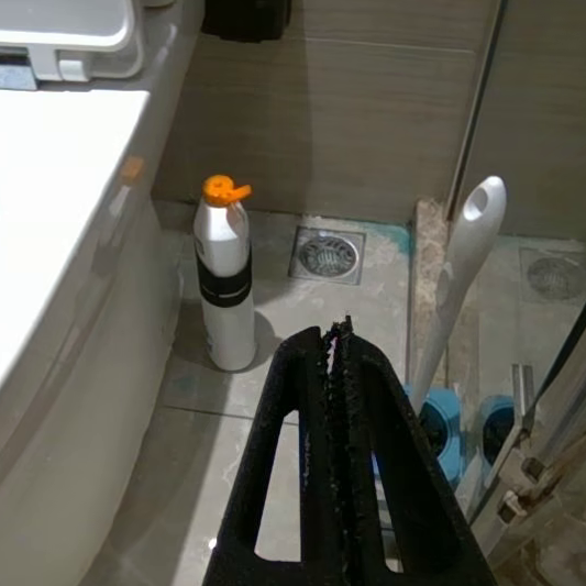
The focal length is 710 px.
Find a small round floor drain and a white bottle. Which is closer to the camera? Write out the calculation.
Small round floor drain: pixel (324, 253), depth: about 96.9 cm
White bottle: pixel (222, 220), depth: about 68.4 cm
Comparison: 68.4 < 96.9
Closer to the camera: white bottle
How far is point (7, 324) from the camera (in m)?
0.418
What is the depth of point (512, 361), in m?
0.480
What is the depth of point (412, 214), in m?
0.973
